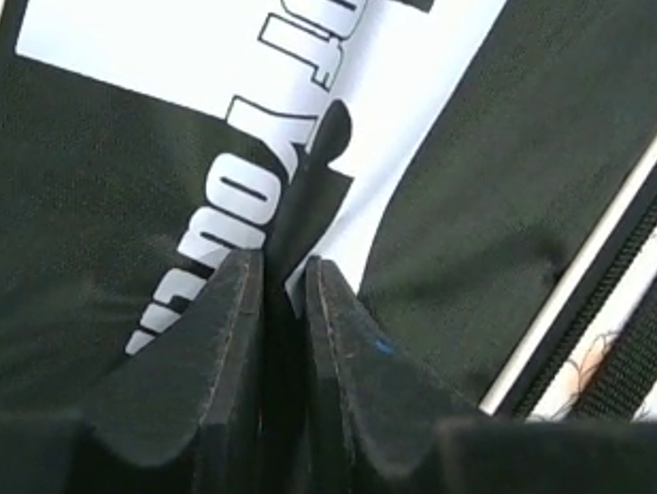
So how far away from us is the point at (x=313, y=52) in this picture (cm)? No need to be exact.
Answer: 17 cm
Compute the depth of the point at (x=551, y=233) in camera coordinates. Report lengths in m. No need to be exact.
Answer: 0.20 m
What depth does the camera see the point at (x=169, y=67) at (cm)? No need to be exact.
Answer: 16 cm
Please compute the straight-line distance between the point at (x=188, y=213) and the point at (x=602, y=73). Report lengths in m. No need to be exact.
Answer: 0.10 m
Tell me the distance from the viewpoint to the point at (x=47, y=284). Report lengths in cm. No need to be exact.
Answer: 16 cm
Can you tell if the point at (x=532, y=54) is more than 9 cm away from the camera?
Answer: yes
